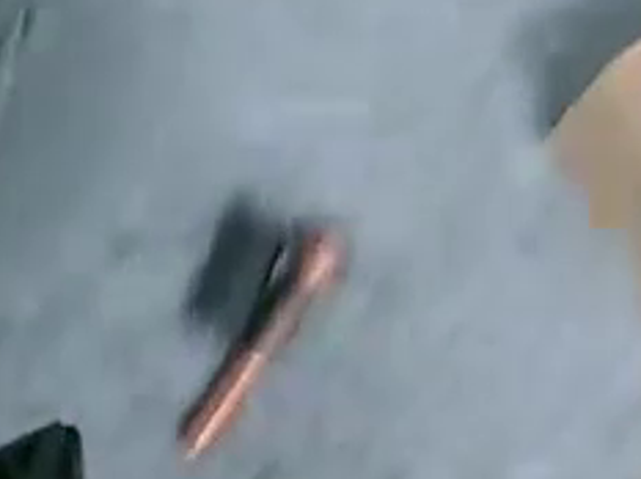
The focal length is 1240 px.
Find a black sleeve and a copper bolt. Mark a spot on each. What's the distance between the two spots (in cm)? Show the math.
Black sleeve: pixel (232, 265), depth ≈ 35.8 cm
Copper bolt: pixel (237, 378), depth ≈ 34.1 cm
Gap across the image ≈ 3.1 cm
Depth gap = 35.8 - 34.1 = 1.7 cm
Distance = √(gap across the image² + depth gap²) = √(3.1² + 1.7²) = 3.5 cm
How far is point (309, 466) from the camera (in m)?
0.340
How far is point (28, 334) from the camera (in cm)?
34.7
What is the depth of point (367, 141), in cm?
37.6
